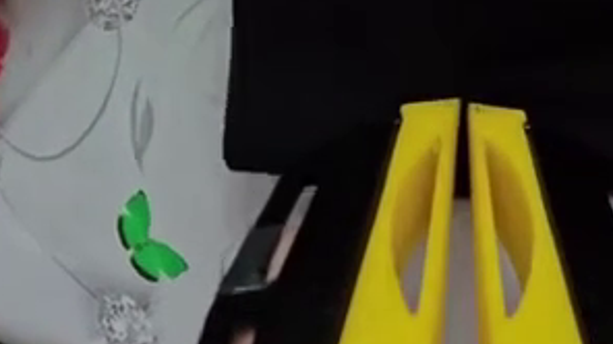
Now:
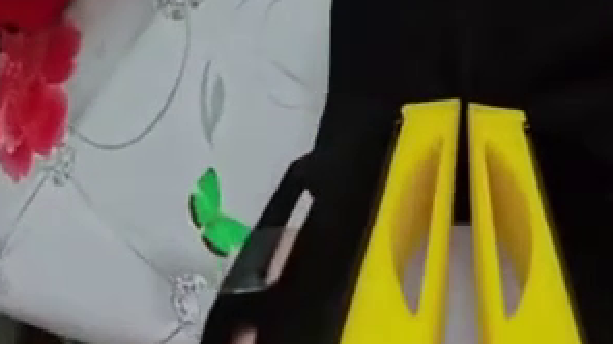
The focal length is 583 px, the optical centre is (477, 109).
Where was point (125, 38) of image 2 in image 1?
[54, 42]
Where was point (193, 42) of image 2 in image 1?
[124, 56]
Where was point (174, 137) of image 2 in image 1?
[104, 154]
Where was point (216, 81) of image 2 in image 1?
[147, 101]
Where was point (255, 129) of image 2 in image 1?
[186, 158]
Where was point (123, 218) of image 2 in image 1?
[50, 231]
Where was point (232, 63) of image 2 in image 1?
[165, 84]
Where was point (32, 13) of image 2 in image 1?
out of view
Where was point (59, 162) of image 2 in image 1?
out of view
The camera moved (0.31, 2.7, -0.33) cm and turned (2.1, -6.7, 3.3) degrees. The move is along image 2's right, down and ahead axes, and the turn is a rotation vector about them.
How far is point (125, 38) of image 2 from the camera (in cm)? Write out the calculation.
Same point in image 1: (54, 42)
Lens distortion: too large to triangulate
Depth ≈ 28.8 cm
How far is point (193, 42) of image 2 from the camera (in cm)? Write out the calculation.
Same point in image 1: (124, 56)
Lens distortion: too large to triangulate
Depth ≈ 27.0 cm
